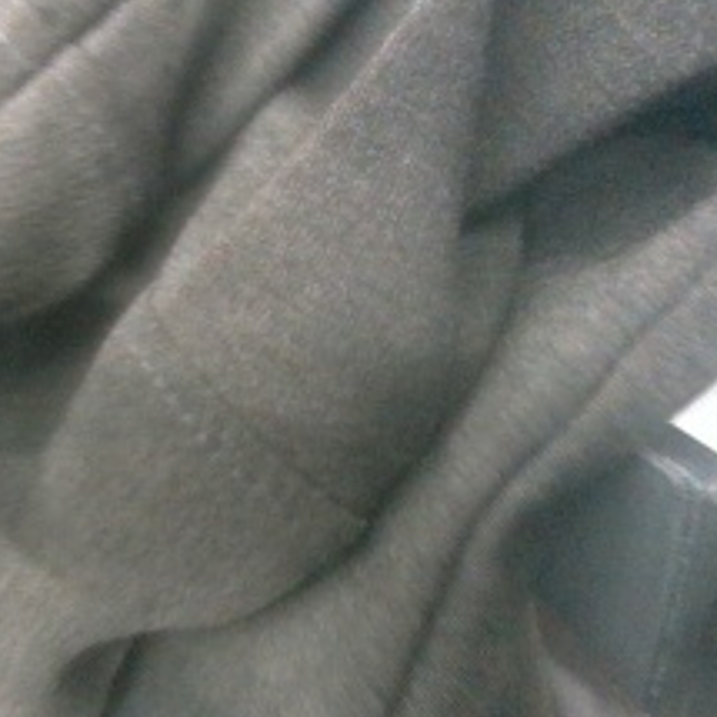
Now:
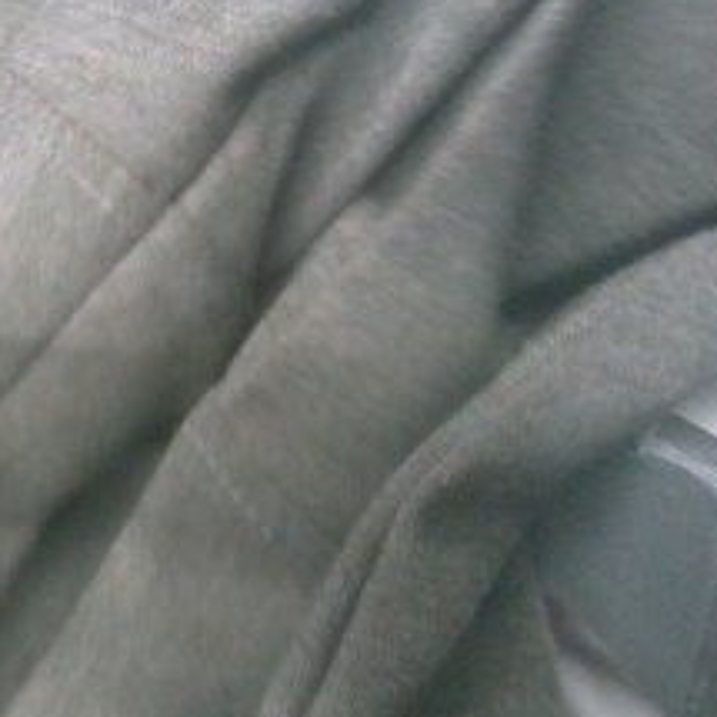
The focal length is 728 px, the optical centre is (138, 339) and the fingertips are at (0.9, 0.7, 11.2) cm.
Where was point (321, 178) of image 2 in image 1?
[245, 58]
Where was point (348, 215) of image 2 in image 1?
[276, 105]
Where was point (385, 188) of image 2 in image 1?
[317, 81]
